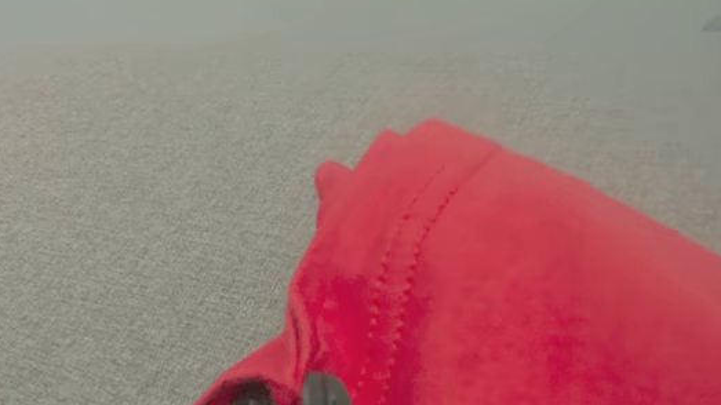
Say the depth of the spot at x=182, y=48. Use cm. 36.4
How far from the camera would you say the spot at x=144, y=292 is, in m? 0.198
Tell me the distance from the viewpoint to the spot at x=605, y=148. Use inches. 8.7
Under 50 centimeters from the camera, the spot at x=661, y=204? yes
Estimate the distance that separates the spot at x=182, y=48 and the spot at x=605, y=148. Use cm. 22.7
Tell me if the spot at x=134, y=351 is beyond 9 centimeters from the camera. yes
